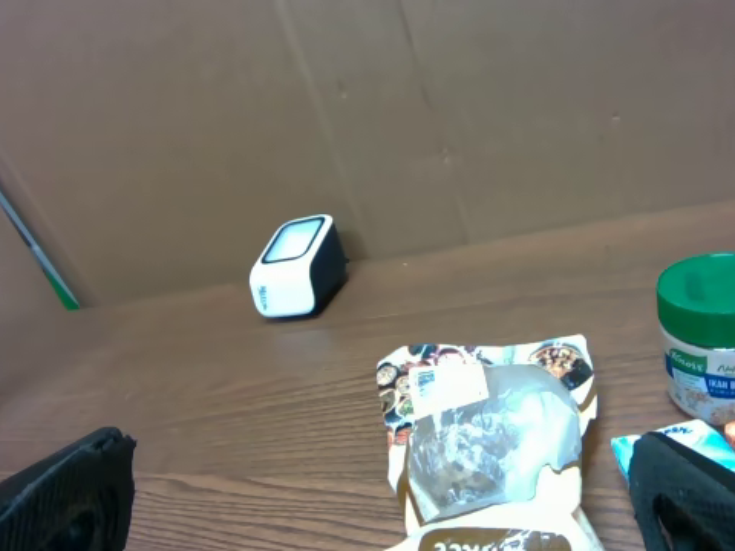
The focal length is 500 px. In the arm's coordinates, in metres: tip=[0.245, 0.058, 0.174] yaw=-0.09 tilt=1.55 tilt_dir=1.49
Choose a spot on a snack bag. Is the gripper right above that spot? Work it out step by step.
Snack bag: at (487, 406)
Going straight down, the gripper lands: below the image
Offset right in the image: about 0.014 m
Offset up in the image: about 0.161 m
Image right, in the arm's axes = (cos(yaw), sin(yaw)) = (cos(-0.09), sin(-0.09)) = (0.996, -0.090)
Image up, in the arm's axes = (-sin(yaw), cos(yaw)) = (0.090, 0.996)
Move = offset right * image right + offset up * image up = 0.014 * (0.996, -0.090) + 0.161 * (0.090, 0.996) = (0.028, 0.159) m
Target = tip + move = (0.245, 0.058) + (0.028, 0.159) = (0.273, 0.217) m
Distance to move = sqrt(0.028^2 + 0.159^2) = 0.161 m
Lined up (within 0.02 m)? 0.161 >= 0.02, so no
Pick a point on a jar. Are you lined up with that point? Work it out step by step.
Jar: at (726, 291)
Going straight down, the gripper lands: below the image
Offset right in the image: about 0.156 m
Offset up in the image: about 0.168 m
Image right, in the arm's axes = (cos(yaw), sin(yaw)) = (cos(-0.09), sin(-0.09)) = (0.996, -0.090)
Image up, in the arm's axes = (-sin(yaw), cos(yaw)) = (0.090, 0.996)
Move = offset right * image right + offset up * image up = 0.156 * (0.996, -0.090) + 0.168 * (0.090, 0.996) = (0.170, 0.153) m
Target = tip + move = (0.245, 0.058) + (0.170, 0.153) = (0.415, 0.211) m
Distance to move = sqrt(0.170^2 + 0.153^2) = 0.229 m
Lined up (within 0.02 m)? 0.229 >= 0.02, so no
